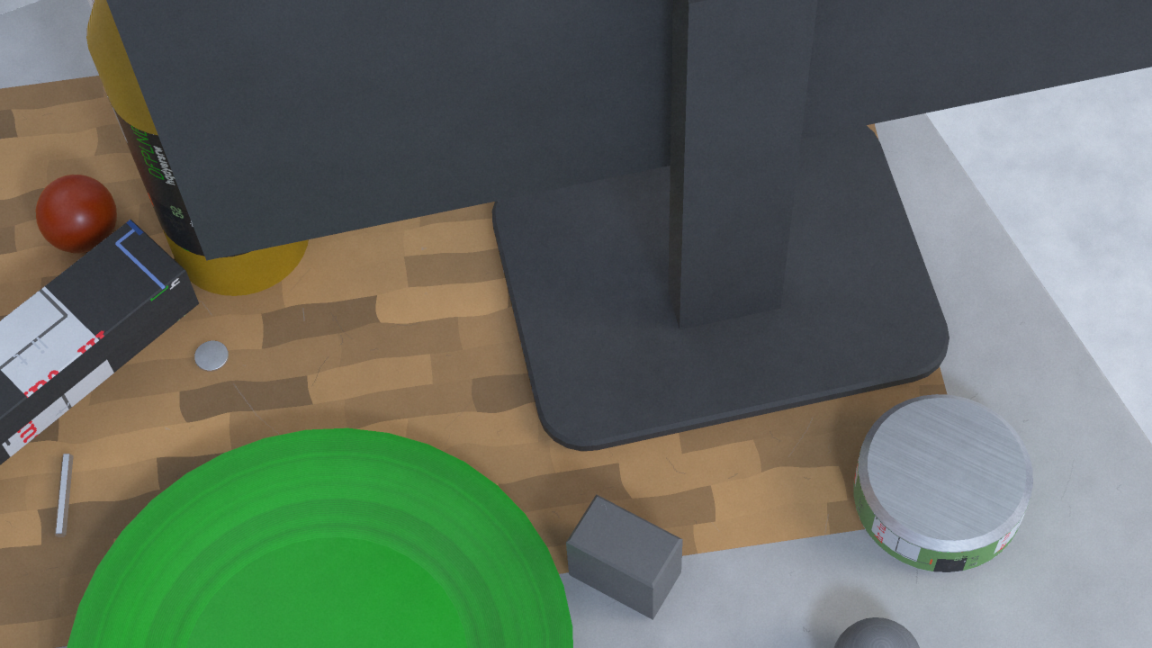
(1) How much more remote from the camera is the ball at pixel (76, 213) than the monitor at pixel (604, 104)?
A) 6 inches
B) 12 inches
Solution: A
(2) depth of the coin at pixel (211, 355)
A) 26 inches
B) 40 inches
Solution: B
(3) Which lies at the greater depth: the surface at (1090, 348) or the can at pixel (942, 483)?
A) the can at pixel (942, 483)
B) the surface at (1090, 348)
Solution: B
